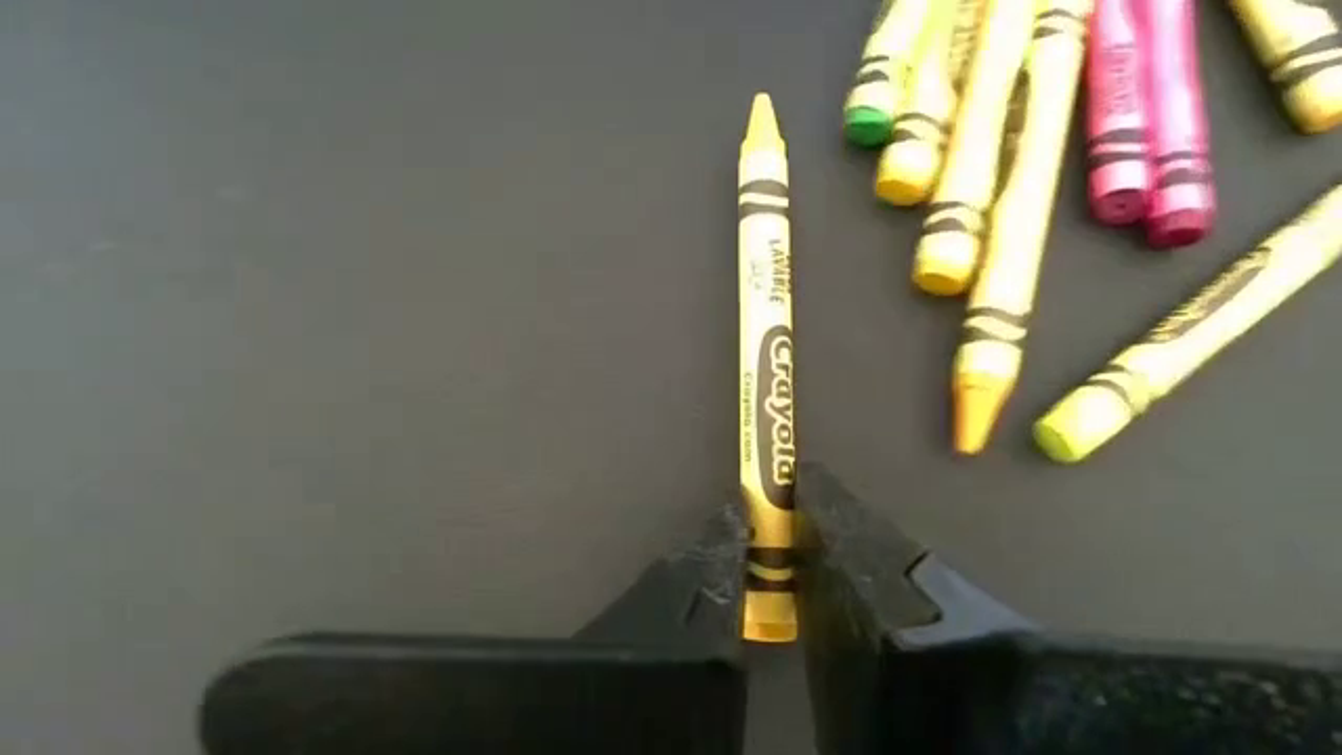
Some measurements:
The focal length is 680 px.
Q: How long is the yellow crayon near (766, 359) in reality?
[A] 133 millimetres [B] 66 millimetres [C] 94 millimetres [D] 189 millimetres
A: [C]
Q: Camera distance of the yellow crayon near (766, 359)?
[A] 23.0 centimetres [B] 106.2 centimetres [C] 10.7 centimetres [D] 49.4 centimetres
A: [C]
